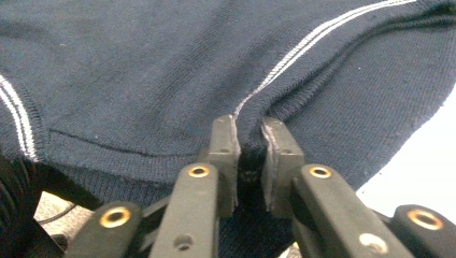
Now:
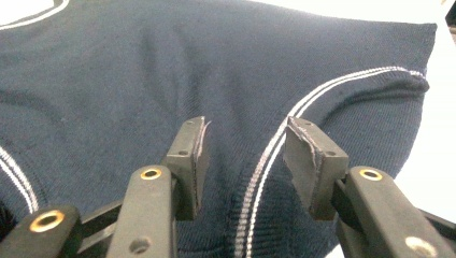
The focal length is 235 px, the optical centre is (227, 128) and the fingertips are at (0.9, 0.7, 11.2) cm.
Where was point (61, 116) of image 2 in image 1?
[60, 42]
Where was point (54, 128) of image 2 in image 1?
[52, 55]
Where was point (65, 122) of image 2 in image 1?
[63, 46]
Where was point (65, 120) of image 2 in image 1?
[63, 45]
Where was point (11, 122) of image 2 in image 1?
[8, 51]
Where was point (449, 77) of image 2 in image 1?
out of view
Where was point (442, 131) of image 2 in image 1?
out of view
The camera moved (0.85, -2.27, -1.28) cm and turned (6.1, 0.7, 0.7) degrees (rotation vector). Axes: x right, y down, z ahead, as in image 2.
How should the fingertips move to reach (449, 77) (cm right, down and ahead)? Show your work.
Same point in image 1: out of view, so can't triangulate
Estimated depth ≈ 20.5 cm
Right of the camera = (x - centre x) · depth / focal length = (449 - 227) · 20.5 / 235 = 19.4 cm
Down from the camera = (y - centre y) · depth / focal length = (77 - 128) · 20.5 / 235 = -4.4 cm
Offset = (right, down, depth) - fingertips = (19.4, -4.4, 20.5) - (0.9, 0.7, 11.2) = (18.5, -5.1, 9.3) cm
Between the fingers? no
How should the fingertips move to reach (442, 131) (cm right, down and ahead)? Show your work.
Same point in image 1: out of view, so can't triangulate
Estimated depth ≈ 16.5 cm
Right of the camera ≈ 15.3 cm
Down from the camera ≈ 0.2 cm
Offset = (right, down, depth) - fingertips = (15.3, 0.2, 16.5) - (0.9, 0.7, 11.2) = (14.4, -0.5, 5.3) cm
Between the fingers? no
